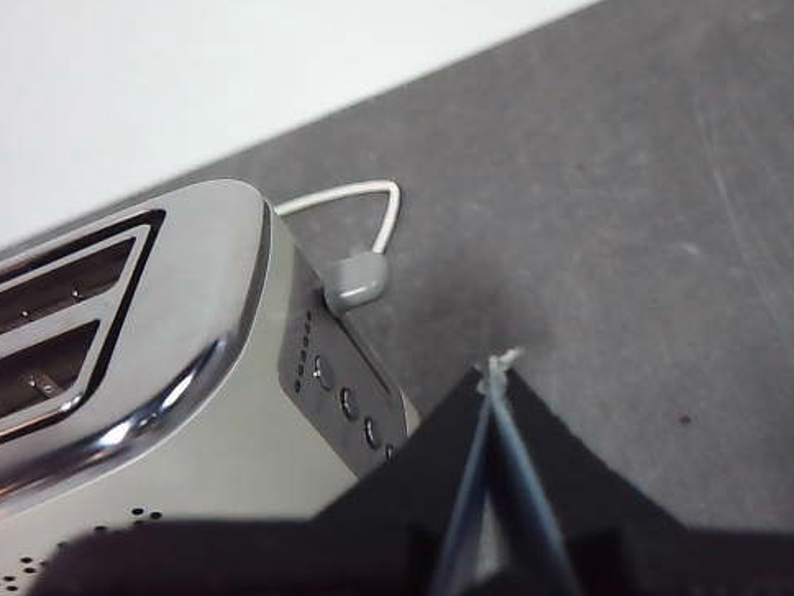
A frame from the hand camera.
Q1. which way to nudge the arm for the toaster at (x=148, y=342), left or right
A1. Left.

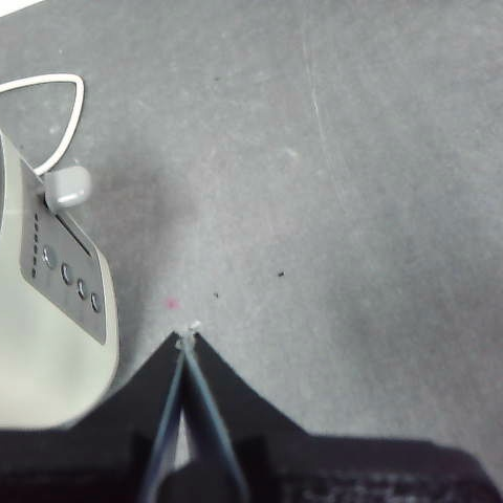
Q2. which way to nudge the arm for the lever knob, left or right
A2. Left.

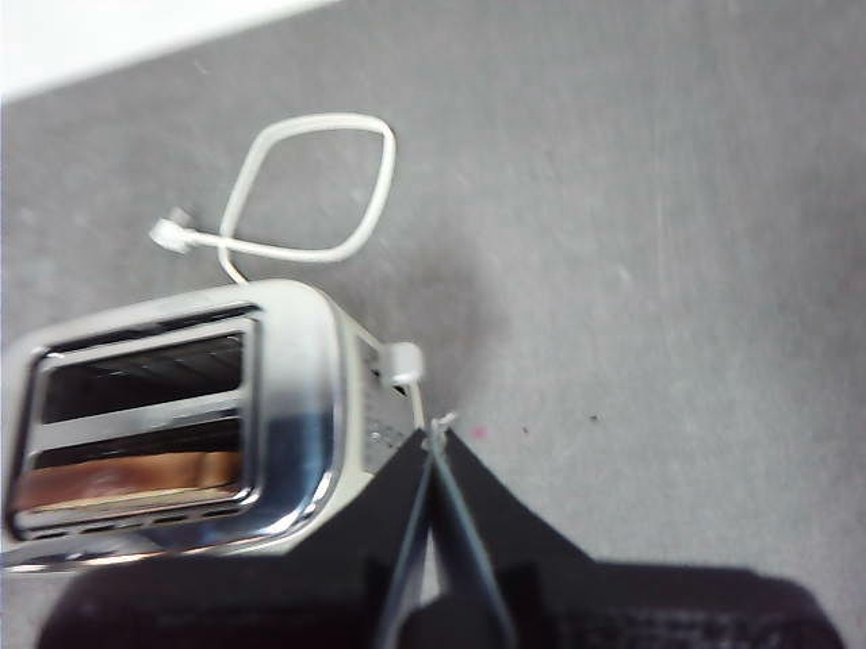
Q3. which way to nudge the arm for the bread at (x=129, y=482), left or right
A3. Left.

